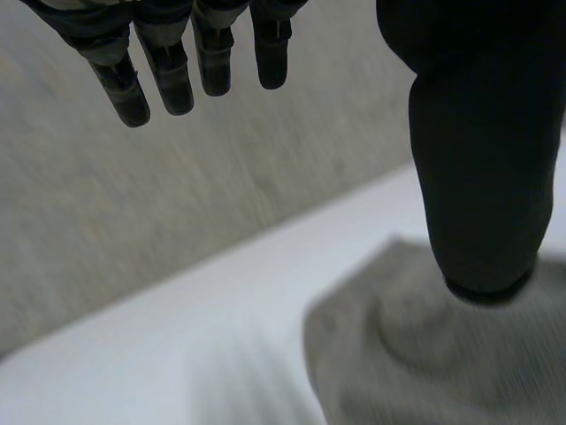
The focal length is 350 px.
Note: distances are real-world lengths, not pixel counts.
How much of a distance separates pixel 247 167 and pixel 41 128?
1.200 ft

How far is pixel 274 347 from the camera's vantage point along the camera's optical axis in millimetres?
404

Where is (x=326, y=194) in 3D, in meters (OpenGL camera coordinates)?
(0.099, 0.049, -0.804)

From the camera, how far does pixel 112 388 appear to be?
17.13 inches

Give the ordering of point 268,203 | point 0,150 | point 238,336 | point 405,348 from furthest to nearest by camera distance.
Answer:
point 268,203 → point 0,150 → point 238,336 → point 405,348

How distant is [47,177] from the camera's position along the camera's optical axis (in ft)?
1.961

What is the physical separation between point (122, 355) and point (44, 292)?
256 millimetres

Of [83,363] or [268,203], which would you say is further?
[268,203]

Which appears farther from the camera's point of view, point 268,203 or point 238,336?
point 268,203

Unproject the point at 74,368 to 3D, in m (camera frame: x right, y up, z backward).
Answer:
(-0.309, -0.227, -0.508)

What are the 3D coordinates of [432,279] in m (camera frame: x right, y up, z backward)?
(0.179, -0.077, -0.417)

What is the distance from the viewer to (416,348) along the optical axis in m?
0.337

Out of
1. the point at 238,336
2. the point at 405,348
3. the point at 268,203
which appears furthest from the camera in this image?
the point at 268,203

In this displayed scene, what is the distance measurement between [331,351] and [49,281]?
549mm

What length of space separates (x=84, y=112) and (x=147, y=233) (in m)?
0.242

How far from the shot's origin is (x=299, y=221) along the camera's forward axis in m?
0.763

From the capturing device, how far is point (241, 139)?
0.707m

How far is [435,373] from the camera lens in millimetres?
308

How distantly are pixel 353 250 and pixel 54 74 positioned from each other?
1.876 feet

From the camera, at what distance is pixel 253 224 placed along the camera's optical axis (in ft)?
2.475

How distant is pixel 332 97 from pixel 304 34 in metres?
0.140

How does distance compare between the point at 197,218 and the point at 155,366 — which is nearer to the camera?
the point at 155,366

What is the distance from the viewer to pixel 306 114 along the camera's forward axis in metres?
0.747
